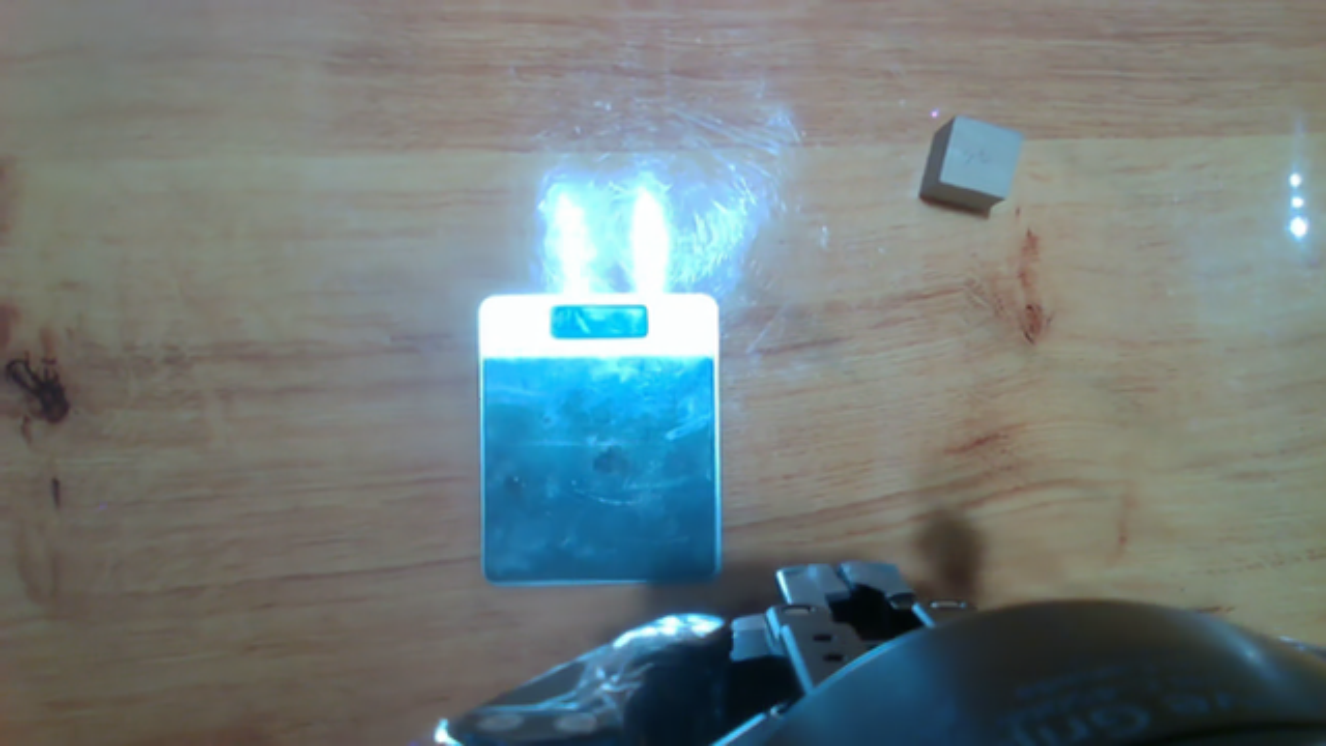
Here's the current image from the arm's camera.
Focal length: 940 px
Q: Tell me how wide the block at (974,146) is.
[A] 1.5 cm [B] 2.2 cm [C] 3.5 cm [D] 0.9 cm
A: C
Q: distance from camera to the block at (974,146)?
[A] 76.5 cm [B] 39.8 cm
A: B
